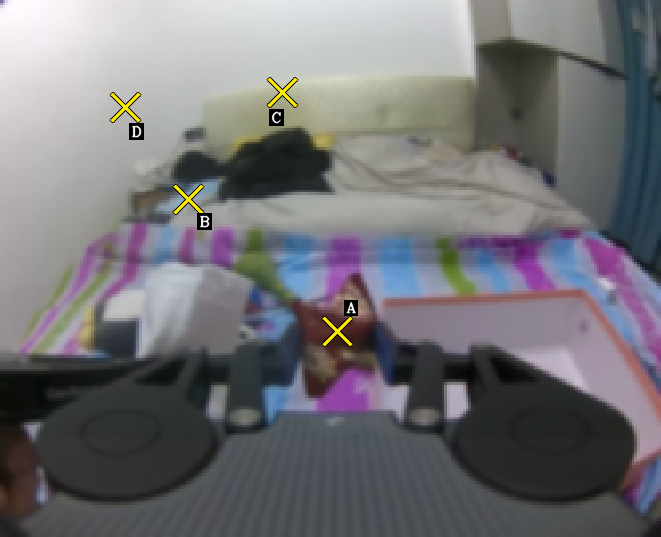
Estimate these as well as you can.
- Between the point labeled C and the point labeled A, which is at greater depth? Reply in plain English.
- Looking at the point labeled C and the point labeled A, the one further back is the point labeled C.
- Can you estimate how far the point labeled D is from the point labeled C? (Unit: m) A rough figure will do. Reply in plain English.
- A straight line from the point labeled C to the point labeled D would be 1.1 m long.
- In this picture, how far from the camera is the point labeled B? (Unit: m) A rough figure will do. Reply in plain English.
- The distance from the camera to the point labeled B comes out to 1.5 m.
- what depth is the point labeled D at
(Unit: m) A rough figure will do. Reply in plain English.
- The range from the camera to the point labeled D is 1.5 m.
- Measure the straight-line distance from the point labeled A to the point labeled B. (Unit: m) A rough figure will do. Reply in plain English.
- Between the point labeled A and the point labeled B, the distance is 1.6 m.
